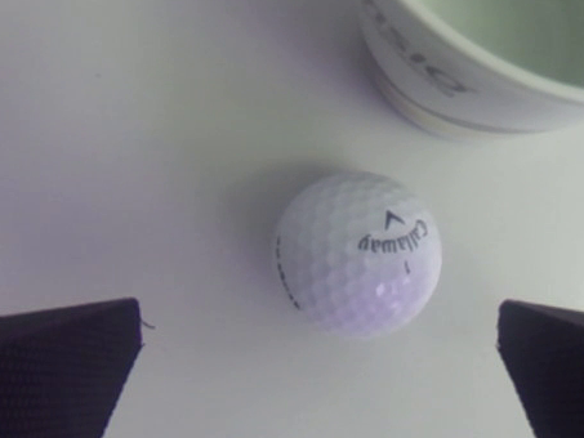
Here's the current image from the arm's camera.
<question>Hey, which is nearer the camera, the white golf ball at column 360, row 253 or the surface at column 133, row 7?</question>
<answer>white golf ball at column 360, row 253</answer>
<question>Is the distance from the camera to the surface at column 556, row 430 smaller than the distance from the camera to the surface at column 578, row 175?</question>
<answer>Yes.</answer>
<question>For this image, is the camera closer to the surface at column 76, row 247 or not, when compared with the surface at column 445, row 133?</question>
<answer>No.</answer>
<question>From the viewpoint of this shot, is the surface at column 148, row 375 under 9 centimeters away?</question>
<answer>No.</answer>
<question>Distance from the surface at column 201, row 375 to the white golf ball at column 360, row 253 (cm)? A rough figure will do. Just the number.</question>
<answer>8</answer>
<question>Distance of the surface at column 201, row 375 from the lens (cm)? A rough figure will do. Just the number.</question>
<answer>18</answer>
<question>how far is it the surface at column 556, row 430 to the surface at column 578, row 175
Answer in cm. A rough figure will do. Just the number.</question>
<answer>10</answer>
